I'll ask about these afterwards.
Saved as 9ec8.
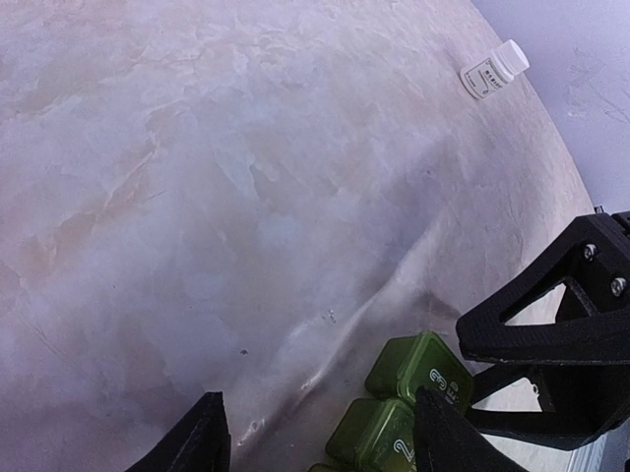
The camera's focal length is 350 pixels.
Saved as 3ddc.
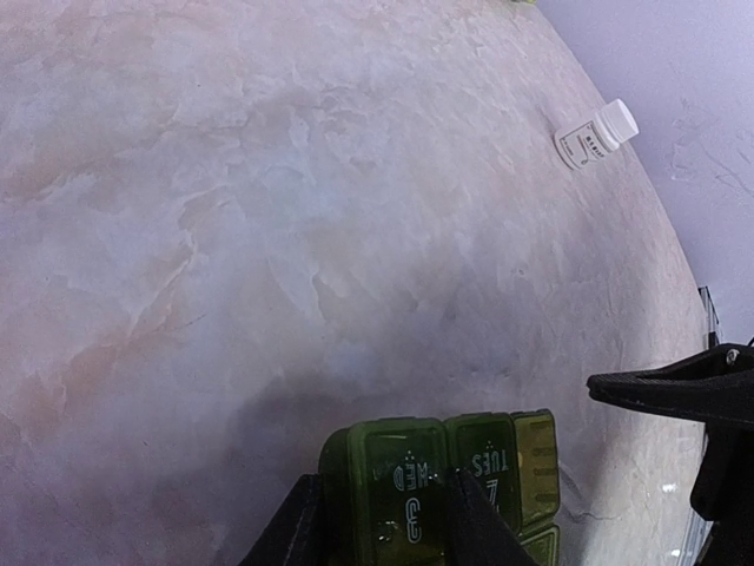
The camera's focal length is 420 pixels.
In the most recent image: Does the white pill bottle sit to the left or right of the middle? right
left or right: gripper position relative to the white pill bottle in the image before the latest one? left
